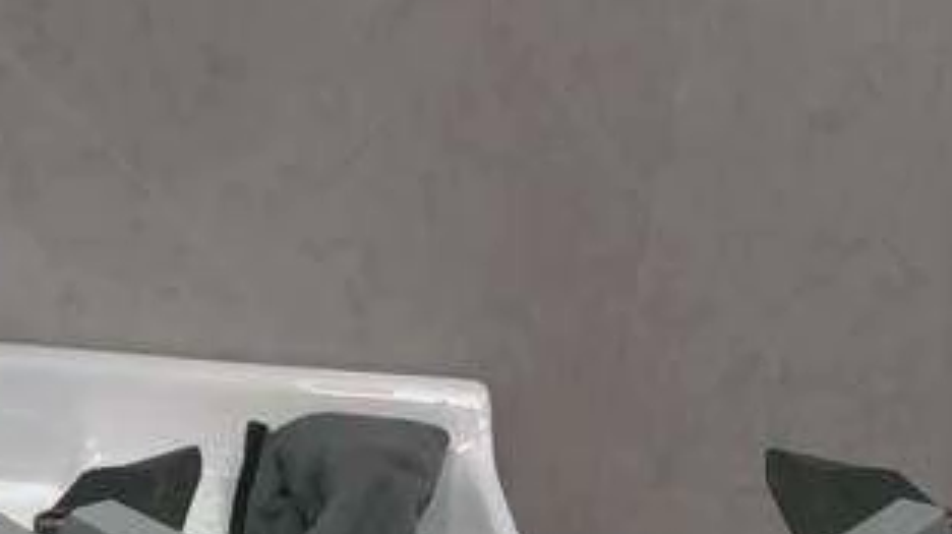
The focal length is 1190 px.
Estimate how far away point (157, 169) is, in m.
0.625
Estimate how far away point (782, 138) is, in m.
0.676
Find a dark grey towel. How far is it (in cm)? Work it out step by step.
Position in the image: (337, 486)
Opposite edges: (243, 486), (428, 501)
Apparent size = sqrt((428 - 243)**2 + (501 - 486)**2) = 186 px
Actual size ~ 9.0 cm
Depth = focal length * actual size / apparent size = 1190 * 9.0 / 186 = 57.6 cm
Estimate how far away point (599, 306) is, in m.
0.688
